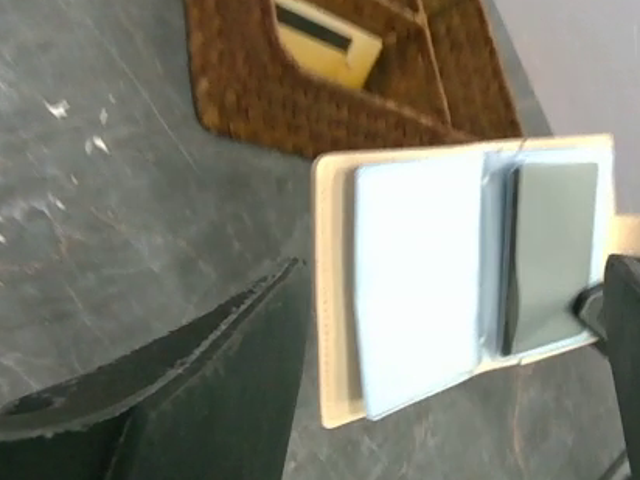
Taking the point at (532,222) as the reference, the point at (319,6) is farther away by 18 cm.
Measured from the camera, the farther of the point at (98,34) and the point at (31,281) is the point at (98,34).
Comparing the point at (286,123) and the point at (13,92), the smaller distance from the camera belongs to the point at (13,92).
The point at (185,191) is at a depth of 39 cm.
Measured point to point, the point at (185,191) and the point at (13,92) are 9 cm apart.
